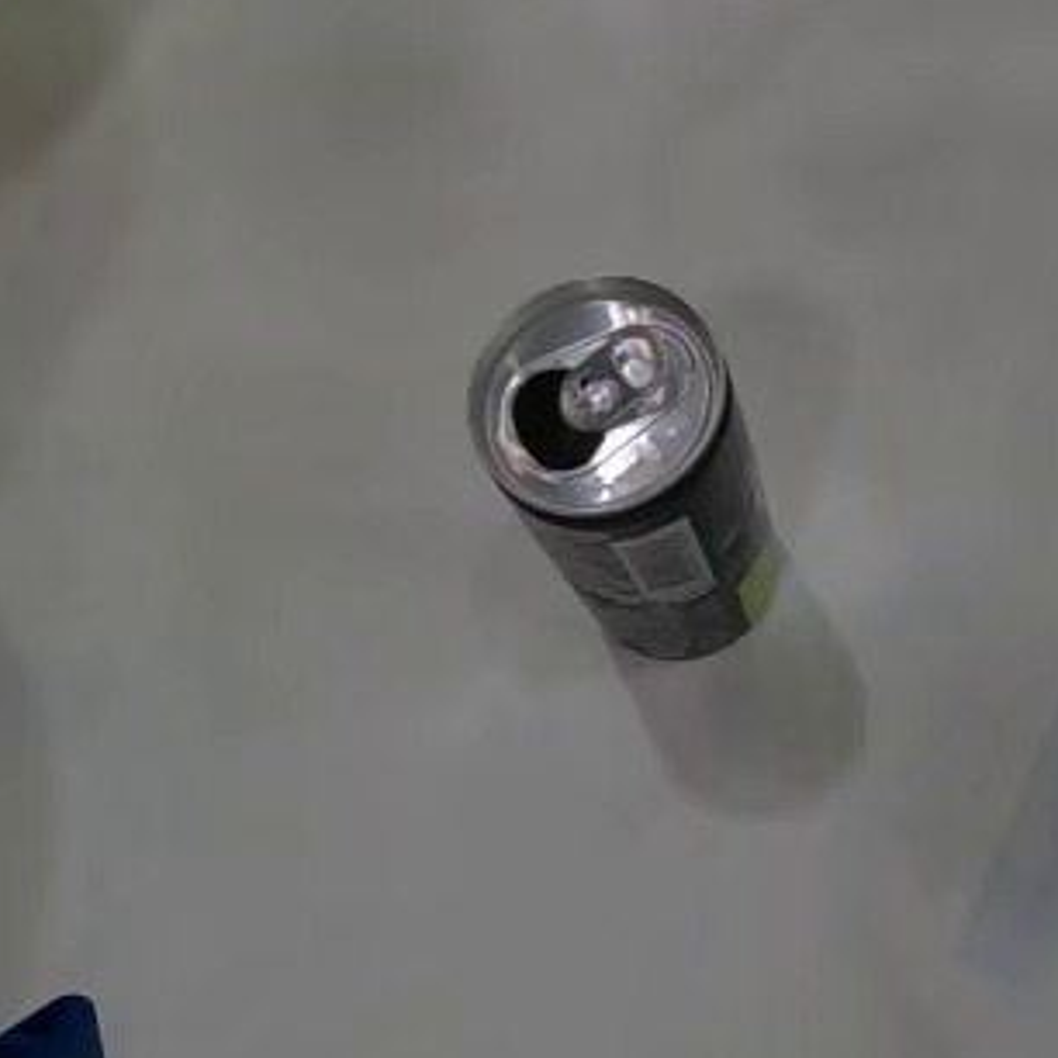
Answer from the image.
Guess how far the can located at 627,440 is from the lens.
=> 0.266 m.
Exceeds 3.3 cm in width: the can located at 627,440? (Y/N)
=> Y.
